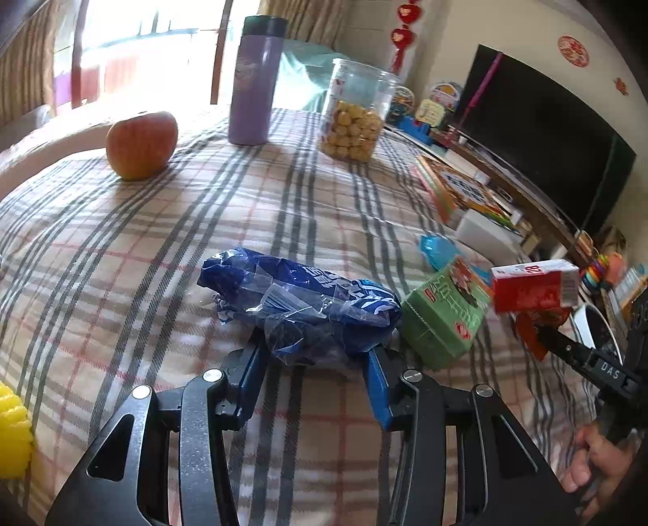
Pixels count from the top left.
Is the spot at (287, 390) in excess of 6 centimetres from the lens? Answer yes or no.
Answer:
yes
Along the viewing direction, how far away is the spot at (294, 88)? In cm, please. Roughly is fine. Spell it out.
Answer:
one hundred forty-five centimetres
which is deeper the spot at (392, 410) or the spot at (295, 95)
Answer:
the spot at (295, 95)
